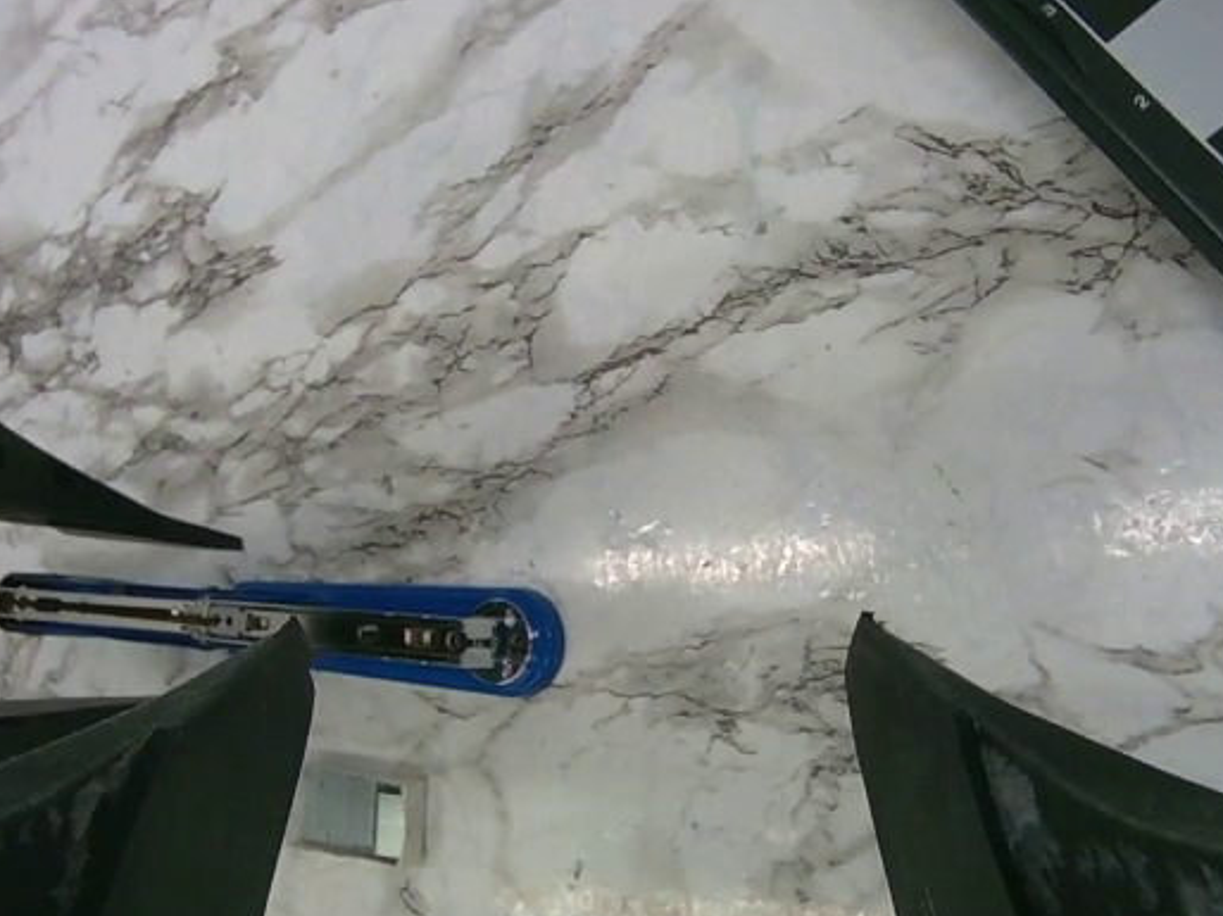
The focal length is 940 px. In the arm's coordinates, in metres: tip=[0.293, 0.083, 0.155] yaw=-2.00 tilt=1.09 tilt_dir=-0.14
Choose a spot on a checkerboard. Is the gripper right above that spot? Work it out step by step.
Checkerboard: at (1214, 72)
Where the gripper would land: (828, 659)
Error right in the image ≈ 0.108 m
Error up in the image ≈ 0.137 m
Image right, in the arm's axes = (cos(yaw), sin(yaw)) = (cos(-2.00), sin(-2.00)) = (-0.416, -0.909)
Image up, in the arm's axes = (-sin(yaw), cos(yaw)) = (0.909, -0.416)
Move = error right × image right + error up × image up = 0.108 × (-0.416, -0.909) + 0.137 × (0.909, -0.416) = (0.080, -0.155) m
Goal = tip + move = (0.293, 0.083) + (0.080, -0.155) = (0.373, -0.072) m
Length of the move = √(0.080² + (-0.155)²) = 0.174 m
Lined up (within 0.02 m)? 0.174 ≥ 0.02, so no
